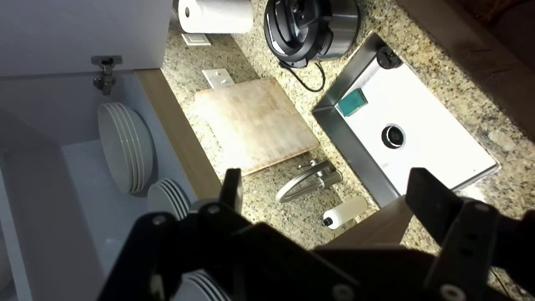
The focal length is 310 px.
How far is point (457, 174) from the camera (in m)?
0.998
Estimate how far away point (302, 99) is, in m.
1.234
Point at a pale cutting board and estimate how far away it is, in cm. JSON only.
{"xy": [262, 132], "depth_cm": 114.2}
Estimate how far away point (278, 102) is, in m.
1.252
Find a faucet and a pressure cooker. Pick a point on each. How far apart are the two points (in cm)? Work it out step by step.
Faucet: pixel (320, 168), depth ≈ 88.6 cm
Pressure cooker: pixel (311, 26), depth ≈ 83.1 cm
Gap in the image plane ≈ 39.0 cm
Depth gap = 88.6 - 83.1 = 5.5 cm
Distance = √(gap in the image plane² + depth gap²) = √(39.0² + 5.5²) = 39.4 cm
